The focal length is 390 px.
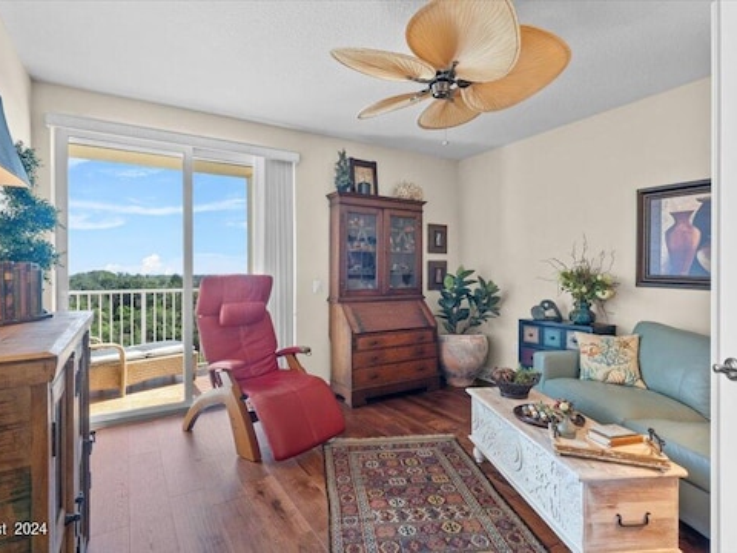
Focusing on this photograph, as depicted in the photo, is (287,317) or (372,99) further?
(287,317)

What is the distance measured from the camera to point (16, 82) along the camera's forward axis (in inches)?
90.3

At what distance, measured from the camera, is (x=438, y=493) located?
212cm

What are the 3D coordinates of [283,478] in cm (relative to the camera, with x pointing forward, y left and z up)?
(226, 50, -117)

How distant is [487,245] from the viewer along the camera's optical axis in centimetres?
440

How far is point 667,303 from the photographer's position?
9.55 ft

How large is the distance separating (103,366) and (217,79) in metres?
2.49

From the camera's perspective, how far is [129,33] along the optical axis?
2135 mm

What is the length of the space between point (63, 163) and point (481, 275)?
3978mm

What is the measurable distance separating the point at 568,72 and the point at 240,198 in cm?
296

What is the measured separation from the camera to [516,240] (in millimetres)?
4064

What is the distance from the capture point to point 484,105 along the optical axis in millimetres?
2024

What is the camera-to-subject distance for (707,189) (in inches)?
105

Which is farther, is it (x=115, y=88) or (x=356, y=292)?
(x=356, y=292)

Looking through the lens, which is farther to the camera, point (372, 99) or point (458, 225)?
point (458, 225)

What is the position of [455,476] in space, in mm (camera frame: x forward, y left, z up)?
(2279, -501, -1162)

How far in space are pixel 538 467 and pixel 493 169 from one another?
10.7ft

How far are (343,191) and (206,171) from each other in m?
1.37

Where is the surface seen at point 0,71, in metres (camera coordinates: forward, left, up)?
(2.01, 1.93, 1.07)

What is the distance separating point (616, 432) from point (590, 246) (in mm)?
2079

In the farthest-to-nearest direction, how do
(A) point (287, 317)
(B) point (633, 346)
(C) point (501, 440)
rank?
(A) point (287, 317), (B) point (633, 346), (C) point (501, 440)

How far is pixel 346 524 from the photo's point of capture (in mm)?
1855

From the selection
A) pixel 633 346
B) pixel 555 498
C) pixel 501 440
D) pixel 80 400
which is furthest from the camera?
pixel 633 346
